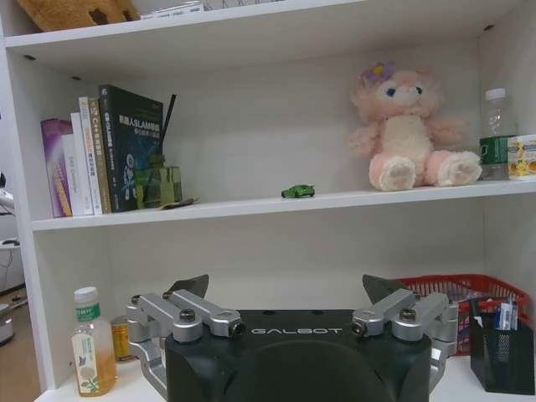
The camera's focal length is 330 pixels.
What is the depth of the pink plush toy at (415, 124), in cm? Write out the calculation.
True span ≈ 21.2 cm
Edges: (357, 130), (462, 121)
Apparent span = √((462 - 357)² + (130 - 121)²) = 105 px
Depth = focal length × true span / apparent span = 330 × 21.2 / 105 = 66.6 cm
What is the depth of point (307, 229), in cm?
82.9
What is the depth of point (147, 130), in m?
0.781
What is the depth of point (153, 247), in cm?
87.2
